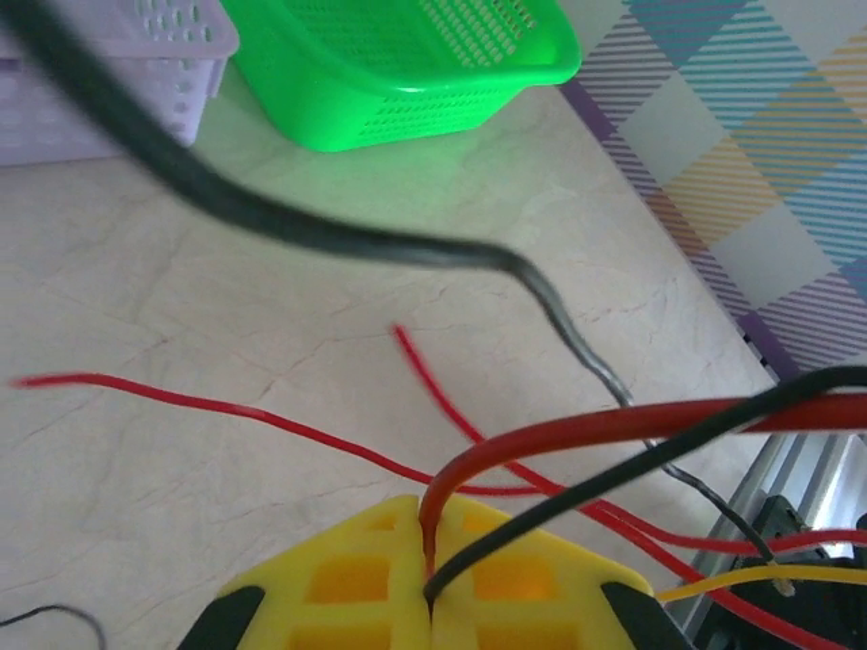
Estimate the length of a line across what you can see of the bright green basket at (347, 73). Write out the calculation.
Actual size ~ 22.1 cm
Edges: (245, 75), (571, 75)
Apparent size = 571 - 245 = 326 px
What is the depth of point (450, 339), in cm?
34.5
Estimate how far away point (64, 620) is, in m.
0.195
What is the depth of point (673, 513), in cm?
37.2
